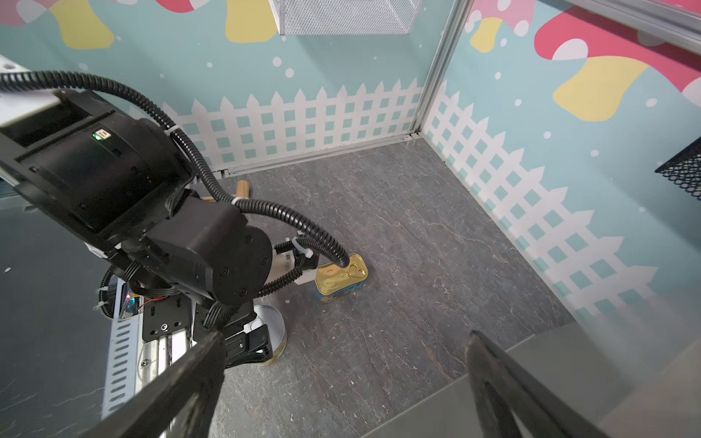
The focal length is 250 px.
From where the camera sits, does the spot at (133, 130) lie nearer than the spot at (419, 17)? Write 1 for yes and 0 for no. 1
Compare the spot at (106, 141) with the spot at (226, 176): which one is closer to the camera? I'd say the spot at (106, 141).
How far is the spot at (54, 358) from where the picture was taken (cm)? Approximately 37.9 centimeters.
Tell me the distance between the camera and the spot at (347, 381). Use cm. 40.7 centimeters from the camera.
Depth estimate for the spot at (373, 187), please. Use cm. 66.9 centimeters, roughly.
